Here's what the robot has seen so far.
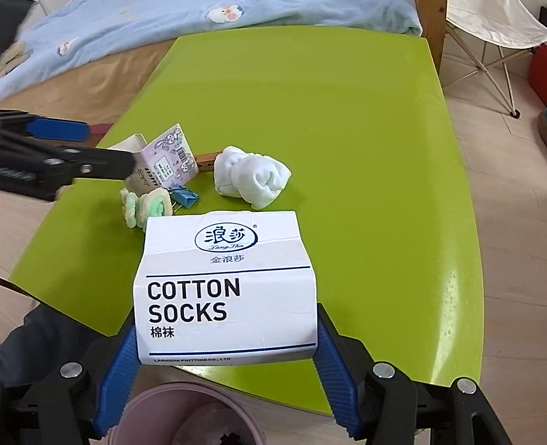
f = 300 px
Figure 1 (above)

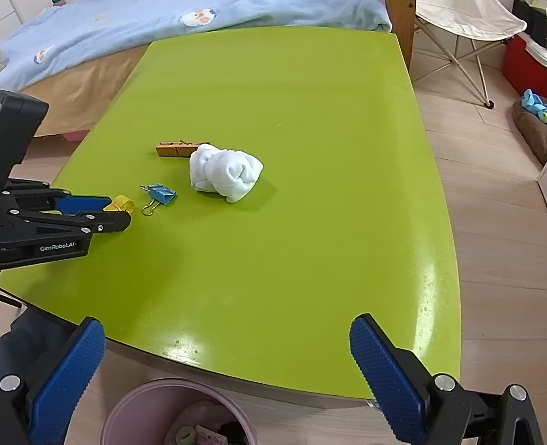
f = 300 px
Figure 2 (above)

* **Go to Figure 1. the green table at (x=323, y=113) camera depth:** 32.3 centimeters
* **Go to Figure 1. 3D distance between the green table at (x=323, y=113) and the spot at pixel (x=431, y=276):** 20.8 centimeters
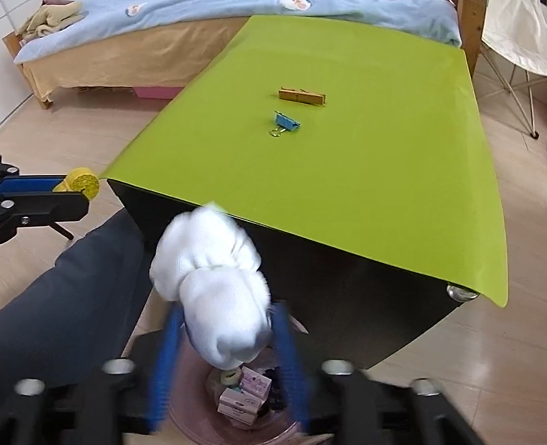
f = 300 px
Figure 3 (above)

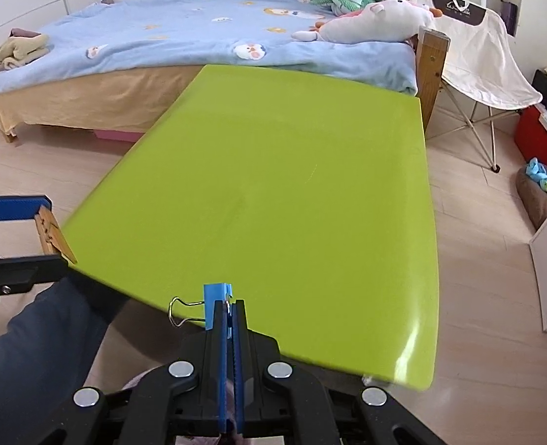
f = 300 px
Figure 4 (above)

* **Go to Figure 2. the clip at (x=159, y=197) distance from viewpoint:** 26.2 centimeters
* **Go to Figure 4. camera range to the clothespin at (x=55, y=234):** 15.0 centimeters
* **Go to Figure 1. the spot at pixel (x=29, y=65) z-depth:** 70.0 centimeters
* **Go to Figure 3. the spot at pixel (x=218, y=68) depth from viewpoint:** 44.8 centimeters
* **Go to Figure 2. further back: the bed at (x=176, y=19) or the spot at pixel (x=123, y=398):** the bed at (x=176, y=19)
